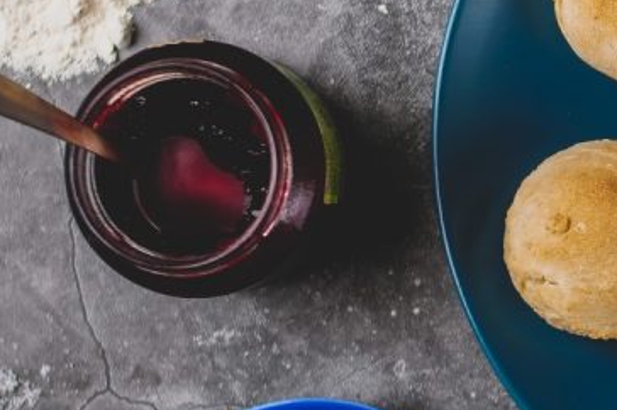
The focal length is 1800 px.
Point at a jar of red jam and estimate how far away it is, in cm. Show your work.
Position in the image: (204, 170)
Opposite edges: (68, 193), (336, 143)
Apparent span = sqrt((336 - 68)^2 + (193 - 143)^2) = 273 px
Real span ≈ 8.3 cm
Distance = focal length * real span / apparent span = 1800 * 8.3 / 273 = 54.7 cm
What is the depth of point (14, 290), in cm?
62.0
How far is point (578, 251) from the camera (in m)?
0.535
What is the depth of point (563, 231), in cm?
53.5
